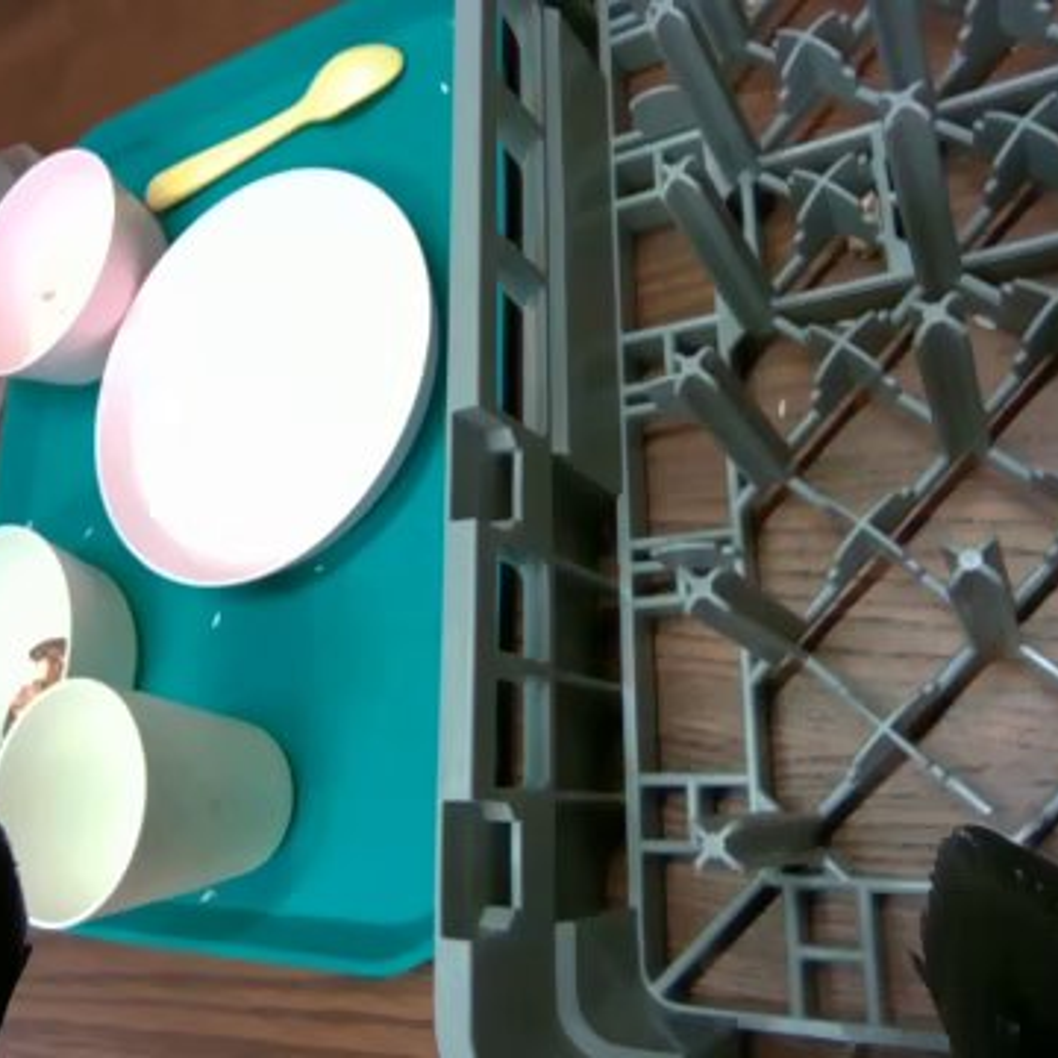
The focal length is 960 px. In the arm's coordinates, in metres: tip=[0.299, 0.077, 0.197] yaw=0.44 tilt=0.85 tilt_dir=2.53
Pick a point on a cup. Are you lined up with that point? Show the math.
Cup: pixel (142, 794)
Spot straight below the gripper: (768, 837)
Offset right in the image ≈ -0.186 m
Offset up in the image ≈ 0.008 m
Image right, in the arm's axes = (cos(yaw), sin(yaw)) = (cos(0.44), sin(0.44)) = (0.905, 0.426)
Image up, in the arm's axes = (-sin(yaw), cos(yaw)) = (-0.426, 0.905)
Move = offset right × image right + offset up × image up = -0.186 × (0.905, 0.426) + 0.008 × (-0.426, 0.905) = (-0.172, -0.072) m
New position = tip + move = (0.299, 0.077) + (-0.172, -0.072) = (0.127, 0.005) m
Length of the move = √((-0.172)² + (-0.072)²) = 0.186 m
Lined up (within 0.02 m)? 0.186 ≥ 0.02, so no
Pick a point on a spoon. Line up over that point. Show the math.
Spoon: pixel (365, 69)
Spot straight below the gripper: (768, 837)
Offset right in the image ≈ -0.172 m
Offset up in the image ≈ 0.330 m
Image right, in the arm's axes = (cos(yaw), sin(yaw)) = (cos(0.44), sin(0.44)) = (0.905, 0.426)
Image up, in the arm's axes = (-sin(yaw), cos(yaw)) = (-0.426, 0.905)
Move = offset right × image right + offset up × image up = -0.172 × (0.905, 0.426) + 0.330 × (-0.426, 0.905) = (-0.296, 0.225) m
New position = tip + move = (0.299, 0.077) + (-0.296, 0.225) = (0.003, 0.302) m
Length of the move = √((-0.296)² + 0.225²) = 0.372 m
Lined up already (within 0.02 m)? 0.372 ≥ 0.02, so no
